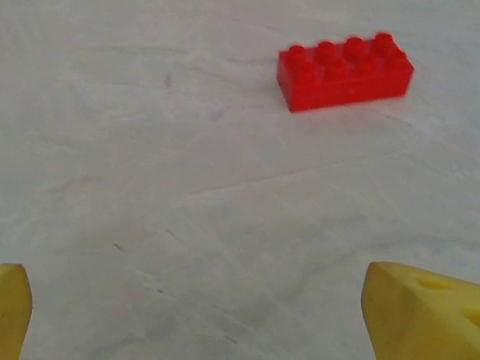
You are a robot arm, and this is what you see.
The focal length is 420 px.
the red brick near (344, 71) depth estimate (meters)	0.21
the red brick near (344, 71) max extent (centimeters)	7
